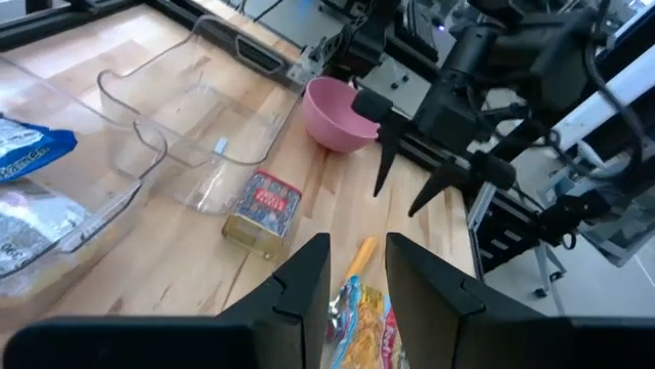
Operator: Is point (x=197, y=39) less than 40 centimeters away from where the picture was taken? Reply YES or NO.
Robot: NO
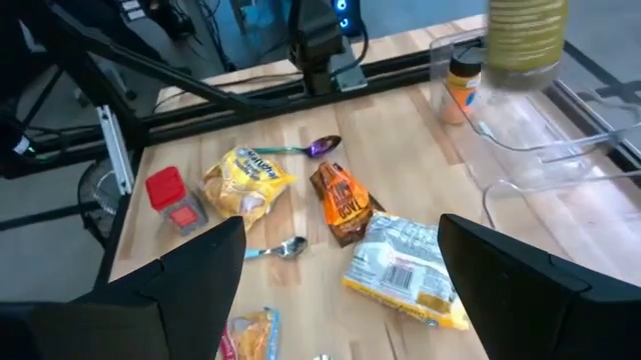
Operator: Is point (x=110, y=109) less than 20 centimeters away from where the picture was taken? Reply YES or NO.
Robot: NO
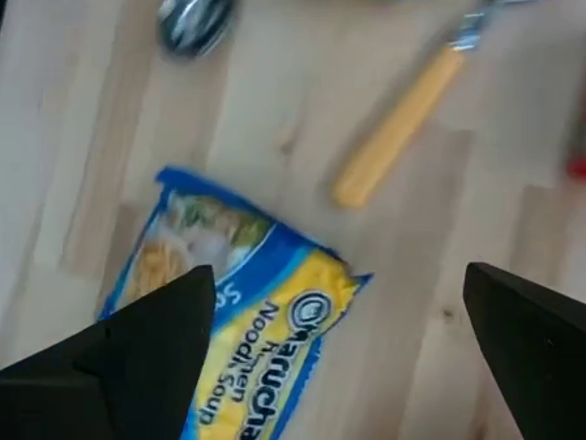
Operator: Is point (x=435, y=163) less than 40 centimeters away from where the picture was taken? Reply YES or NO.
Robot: YES
